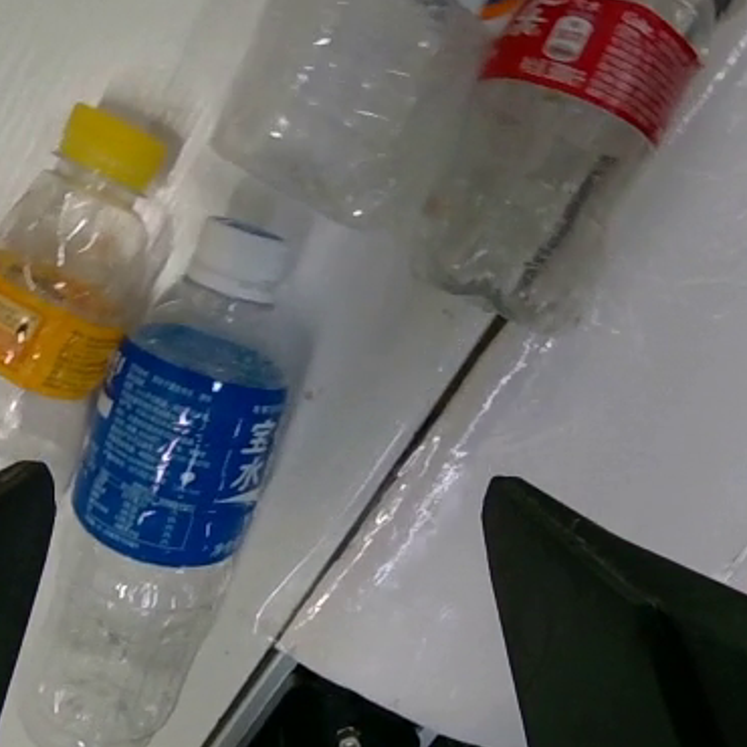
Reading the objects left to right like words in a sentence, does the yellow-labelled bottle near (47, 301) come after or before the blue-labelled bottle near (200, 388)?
before
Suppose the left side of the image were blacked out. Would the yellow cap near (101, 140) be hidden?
yes
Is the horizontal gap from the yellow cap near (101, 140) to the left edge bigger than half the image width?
no
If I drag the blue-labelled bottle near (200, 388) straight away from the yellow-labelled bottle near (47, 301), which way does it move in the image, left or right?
right
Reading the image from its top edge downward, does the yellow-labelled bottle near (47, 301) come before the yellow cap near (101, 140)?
no
